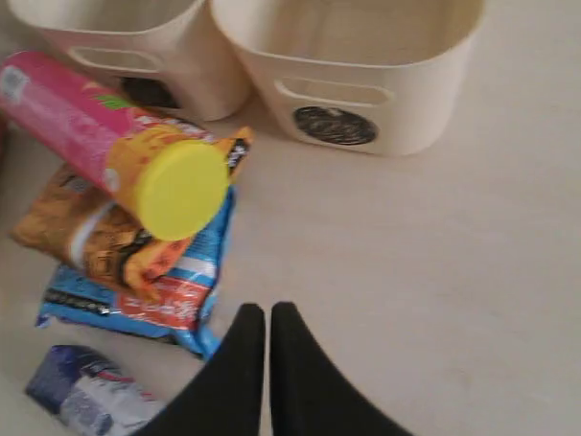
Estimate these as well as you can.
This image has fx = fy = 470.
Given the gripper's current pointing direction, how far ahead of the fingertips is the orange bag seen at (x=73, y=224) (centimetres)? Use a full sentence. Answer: The remaining forward travel before the fingers are even with the orange bag seen at (x=73, y=224) is 23 cm.
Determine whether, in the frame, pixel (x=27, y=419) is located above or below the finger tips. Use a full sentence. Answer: Pixel (x=27, y=419) appears below the finger tips in the frame.
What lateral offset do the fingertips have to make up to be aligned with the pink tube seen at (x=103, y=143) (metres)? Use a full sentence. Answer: With respect to the gripper tips, the lateral displacement of the pink tube seen at (x=103, y=143) is 0.11 m left.
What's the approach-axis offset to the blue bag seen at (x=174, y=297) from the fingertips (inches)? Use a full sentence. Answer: The remaining forward travel before the fingers are even with the blue bag seen at (x=174, y=297) is 8 in.
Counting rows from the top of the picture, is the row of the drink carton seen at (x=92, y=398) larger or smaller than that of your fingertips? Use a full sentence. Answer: The row number is larger for the drink carton seen at (x=92, y=398).
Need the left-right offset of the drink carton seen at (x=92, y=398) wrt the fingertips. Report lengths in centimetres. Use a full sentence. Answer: The lateral offset of the drink carton seen at (x=92, y=398) from the gripper fingertips is 13 cm left.
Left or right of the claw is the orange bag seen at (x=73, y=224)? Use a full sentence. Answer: In the photo, the orange bag seen at (x=73, y=224) is found to the left of the gripper.
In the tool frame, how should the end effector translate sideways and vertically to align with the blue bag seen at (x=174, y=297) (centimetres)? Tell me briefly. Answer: Shift 7 cm left and 11 cm down.
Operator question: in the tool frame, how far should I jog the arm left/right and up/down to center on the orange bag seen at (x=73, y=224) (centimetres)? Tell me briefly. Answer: Move 14 cm left and 6 cm down.
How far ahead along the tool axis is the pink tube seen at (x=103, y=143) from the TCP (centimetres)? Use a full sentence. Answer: Moving straight along its axis, the tool tip reaches the level of the pink tube seen at (x=103, y=143) after 20 cm.
